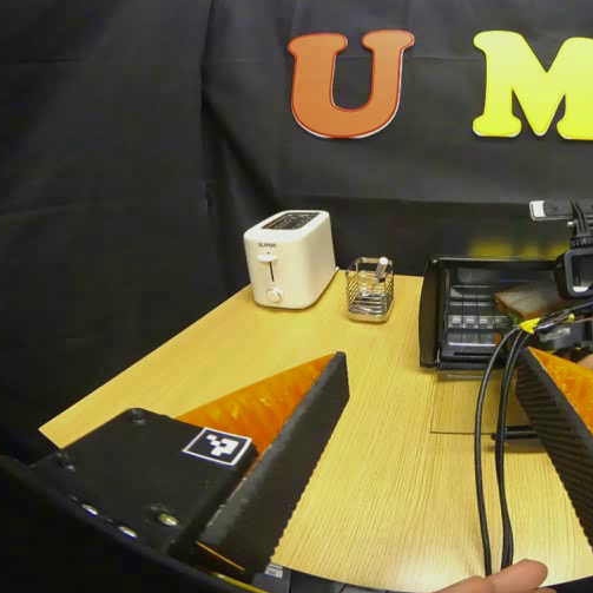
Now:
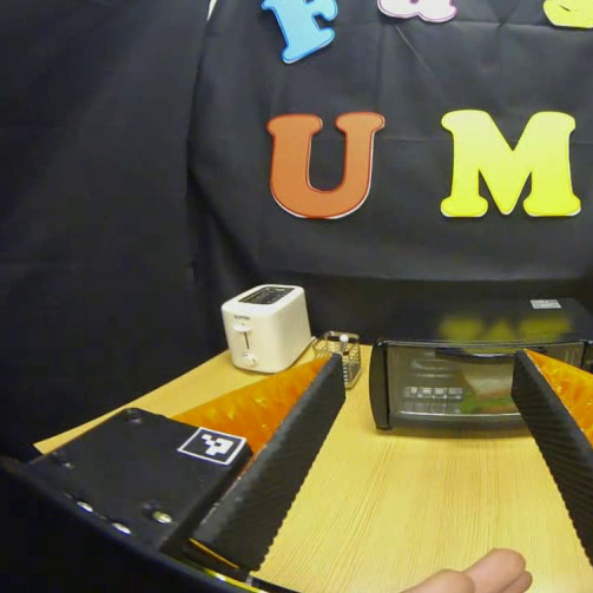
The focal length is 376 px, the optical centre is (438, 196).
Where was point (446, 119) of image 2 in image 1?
[478, 39]
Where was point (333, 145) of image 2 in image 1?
[359, 63]
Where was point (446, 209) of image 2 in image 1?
[478, 127]
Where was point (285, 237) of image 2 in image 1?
[307, 159]
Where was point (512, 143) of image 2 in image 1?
[545, 65]
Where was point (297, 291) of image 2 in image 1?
[322, 216]
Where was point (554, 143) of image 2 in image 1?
[588, 68]
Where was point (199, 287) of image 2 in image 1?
[214, 219]
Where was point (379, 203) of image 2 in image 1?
[408, 121]
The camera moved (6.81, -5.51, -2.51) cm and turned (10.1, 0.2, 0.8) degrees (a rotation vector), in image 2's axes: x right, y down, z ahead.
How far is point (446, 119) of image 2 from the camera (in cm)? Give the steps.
Same point in image 1: (478, 39)
Lens distortion: too large to triangulate
Depth ~ 86.9 cm
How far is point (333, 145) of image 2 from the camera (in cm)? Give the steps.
Same point in image 1: (359, 63)
Lens distortion: too large to triangulate
Depth ~ 88.4 cm
